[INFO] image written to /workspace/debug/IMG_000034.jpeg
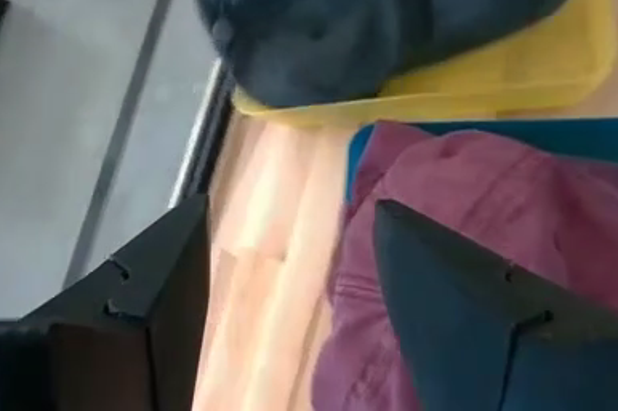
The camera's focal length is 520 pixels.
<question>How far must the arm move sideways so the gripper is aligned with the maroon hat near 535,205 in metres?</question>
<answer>0.119m right</answer>
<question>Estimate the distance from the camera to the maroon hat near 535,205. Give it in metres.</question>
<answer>~0.234m</answer>
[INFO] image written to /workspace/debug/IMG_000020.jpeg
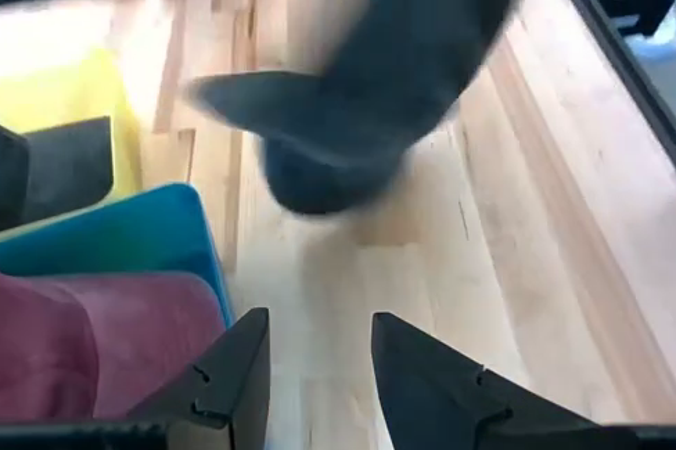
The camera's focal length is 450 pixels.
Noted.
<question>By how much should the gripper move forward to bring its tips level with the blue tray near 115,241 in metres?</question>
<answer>~0.193m</answer>
